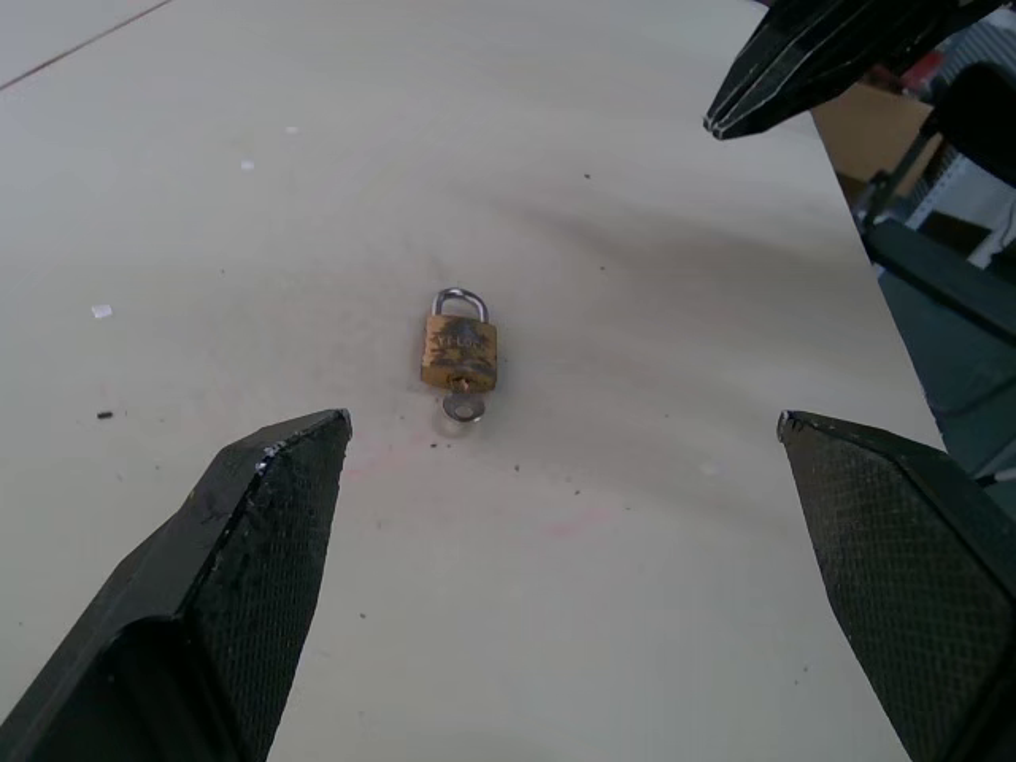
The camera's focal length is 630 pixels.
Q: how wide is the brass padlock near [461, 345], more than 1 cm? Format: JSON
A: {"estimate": true}
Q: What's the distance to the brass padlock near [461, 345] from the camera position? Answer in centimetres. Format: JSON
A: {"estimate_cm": 19.7}
